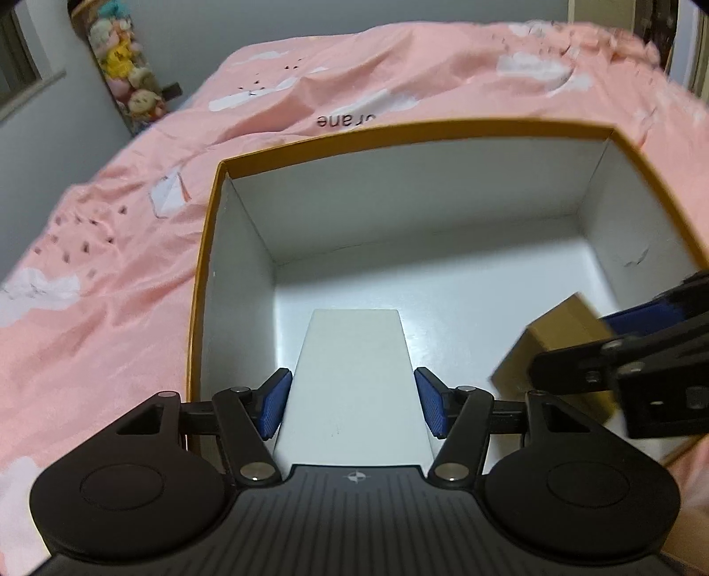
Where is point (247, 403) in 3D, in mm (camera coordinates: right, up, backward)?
(-36, -34, -98)

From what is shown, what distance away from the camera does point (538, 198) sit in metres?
0.223

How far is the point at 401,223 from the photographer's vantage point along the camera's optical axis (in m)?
0.236

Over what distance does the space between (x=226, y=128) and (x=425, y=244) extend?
11.54 inches

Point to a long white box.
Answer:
[355, 368]

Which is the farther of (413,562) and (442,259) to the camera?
(442,259)

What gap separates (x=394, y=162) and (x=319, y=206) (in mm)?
58

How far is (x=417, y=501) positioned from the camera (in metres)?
0.052

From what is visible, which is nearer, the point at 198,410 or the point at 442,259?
the point at 198,410

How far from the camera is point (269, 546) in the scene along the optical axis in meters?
0.040

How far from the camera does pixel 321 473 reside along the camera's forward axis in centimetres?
6.1

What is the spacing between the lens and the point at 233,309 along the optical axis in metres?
0.172

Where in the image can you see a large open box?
(208, 248)

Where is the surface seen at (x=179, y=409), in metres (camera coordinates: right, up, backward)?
(-0.052, -0.032, -0.081)

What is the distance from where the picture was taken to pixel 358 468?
63mm

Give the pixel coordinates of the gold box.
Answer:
(559, 341)

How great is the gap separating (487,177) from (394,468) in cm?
20.3

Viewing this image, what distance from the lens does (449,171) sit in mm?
201

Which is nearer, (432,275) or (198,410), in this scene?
(198,410)
